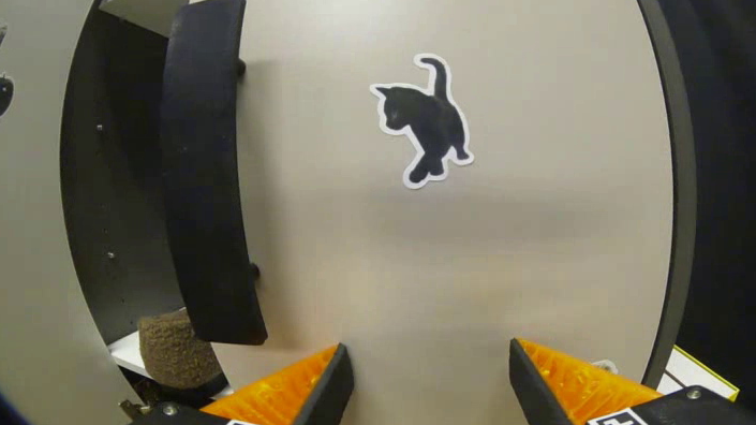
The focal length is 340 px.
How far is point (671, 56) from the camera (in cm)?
13.9
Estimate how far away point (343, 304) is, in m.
0.13
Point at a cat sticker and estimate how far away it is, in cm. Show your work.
Pixel: (421, 114)
Opposite edges: (384, 132), (459, 107)
Span in the image = √((459 − 384)² + (132 − 107)²) = 79 px
Actual span ≈ 3.2 cm
Depth = focal length × actual span / span in the image = 340 × 3.2 / 79 = 13.8 cm
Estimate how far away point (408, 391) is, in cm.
13.7
